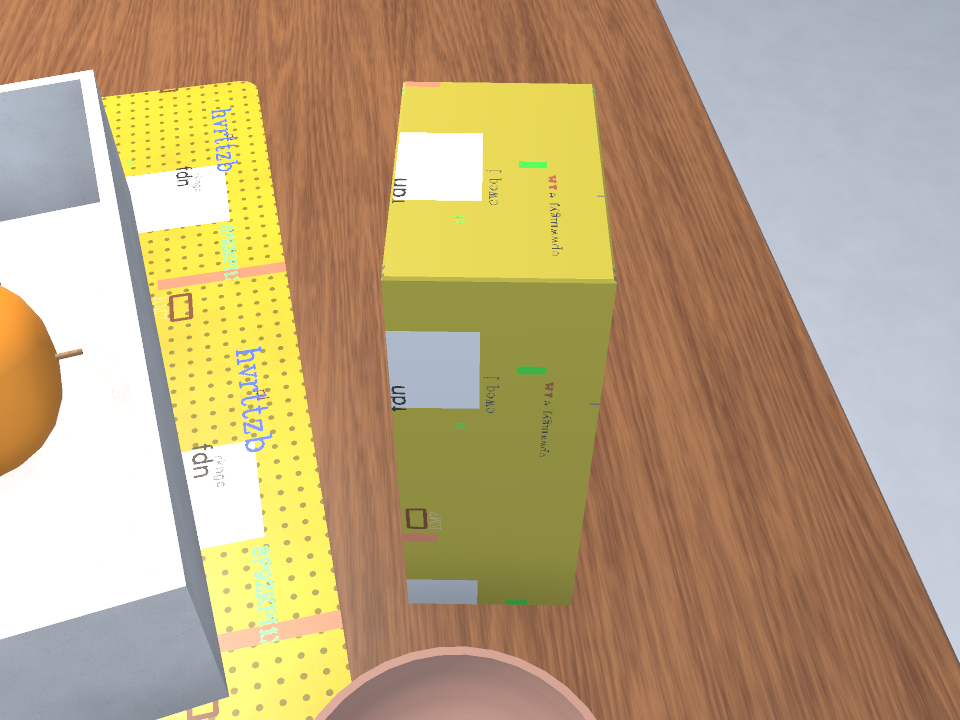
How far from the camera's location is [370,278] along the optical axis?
509mm

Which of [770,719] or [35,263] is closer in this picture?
[770,719]

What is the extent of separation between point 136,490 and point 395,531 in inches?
4.22

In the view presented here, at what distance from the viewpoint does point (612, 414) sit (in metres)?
0.451

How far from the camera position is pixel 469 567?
36.7 cm

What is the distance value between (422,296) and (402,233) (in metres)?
0.020

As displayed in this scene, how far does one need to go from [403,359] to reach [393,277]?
0.100 feet

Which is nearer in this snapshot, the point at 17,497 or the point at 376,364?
the point at 17,497

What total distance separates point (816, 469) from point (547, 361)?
194 millimetres

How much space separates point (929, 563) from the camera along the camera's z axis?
1.195m

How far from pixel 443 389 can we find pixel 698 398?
0.194 metres

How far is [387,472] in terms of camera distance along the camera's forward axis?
16.88 inches

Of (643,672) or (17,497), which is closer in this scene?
(643,672)

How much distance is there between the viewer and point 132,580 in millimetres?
389

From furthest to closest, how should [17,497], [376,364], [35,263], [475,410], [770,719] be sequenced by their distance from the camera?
[35,263]
[376,364]
[17,497]
[770,719]
[475,410]

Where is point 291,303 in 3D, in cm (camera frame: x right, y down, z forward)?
(-9.1, -2.7, 49.6)

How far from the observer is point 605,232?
0.912 feet

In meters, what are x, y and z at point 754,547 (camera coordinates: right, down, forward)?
(0.108, 0.074, 0.405)

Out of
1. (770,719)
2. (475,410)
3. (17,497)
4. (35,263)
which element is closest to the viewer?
(475,410)

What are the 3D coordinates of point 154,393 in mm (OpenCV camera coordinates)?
(-117, 12, 371)

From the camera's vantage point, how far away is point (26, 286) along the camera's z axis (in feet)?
1.635

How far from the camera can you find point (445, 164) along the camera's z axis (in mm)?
298

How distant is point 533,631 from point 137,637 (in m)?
0.141
